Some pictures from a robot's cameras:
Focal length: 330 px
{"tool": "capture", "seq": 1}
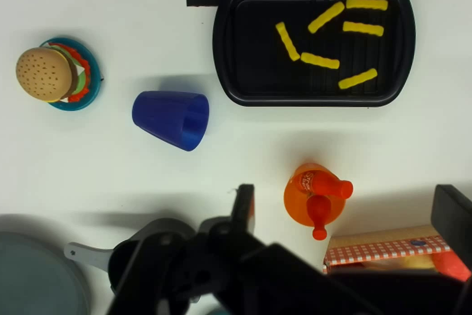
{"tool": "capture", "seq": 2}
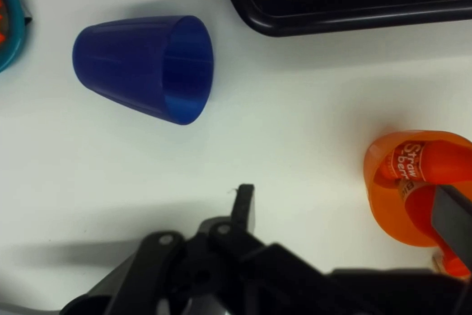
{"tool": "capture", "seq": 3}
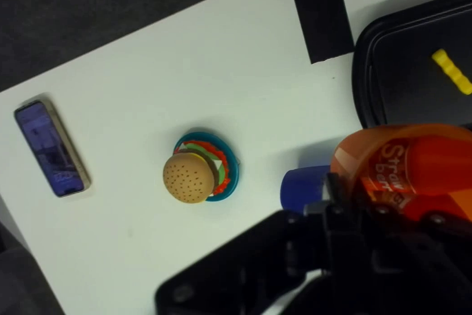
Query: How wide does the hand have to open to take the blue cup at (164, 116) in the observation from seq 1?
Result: 2.6 inches
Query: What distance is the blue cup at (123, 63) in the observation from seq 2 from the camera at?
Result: 8.5 inches
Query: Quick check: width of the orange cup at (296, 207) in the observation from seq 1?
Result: 3.1 inches
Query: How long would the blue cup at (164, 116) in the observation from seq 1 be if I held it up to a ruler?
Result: 3.9 inches
